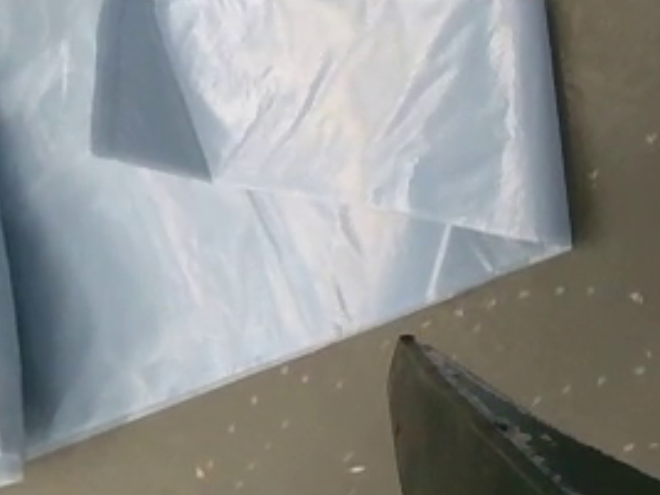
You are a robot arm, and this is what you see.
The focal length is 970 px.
[request] Please tell me the depth of pixel column 481, row 176 as seen from the camera. In inches, please. Roughly is fine. Tell me briefly.
[reply] Close to 10 inches.
[request] Range to pixel column 304, row 146 (inches)? Roughly is fine. Tell me briefly.
[reply] Approximately 11 inches.
[request] Measure how far pixel column 577, row 464 and pixel column 338, row 469 are from each other. In inches, please. Roughly is fine. Tell me briefly.
[reply] My estimate is 8 inches.
[request] Guess how far pixel column 16, row 3 is from the lens. In inches, please. Roughly is fine. Tell me briefly.
[reply] It's roughly 12 inches from the lens.
